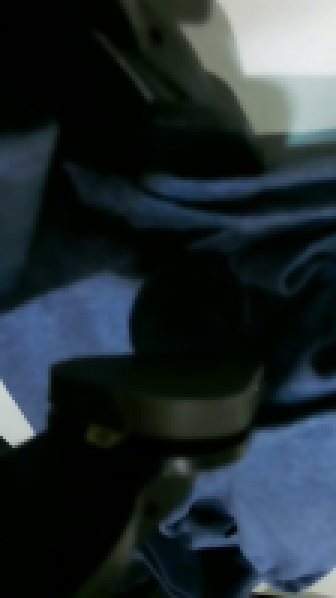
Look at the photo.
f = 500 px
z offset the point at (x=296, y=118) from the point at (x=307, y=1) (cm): 2.0
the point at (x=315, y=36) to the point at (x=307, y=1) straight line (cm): 0.7
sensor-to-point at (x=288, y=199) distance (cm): 11.3
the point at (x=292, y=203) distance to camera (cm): 11.3
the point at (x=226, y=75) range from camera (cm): 11.0
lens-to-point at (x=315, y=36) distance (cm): 9.9
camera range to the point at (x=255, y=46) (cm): 10.4
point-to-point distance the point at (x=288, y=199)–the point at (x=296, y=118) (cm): 2.0
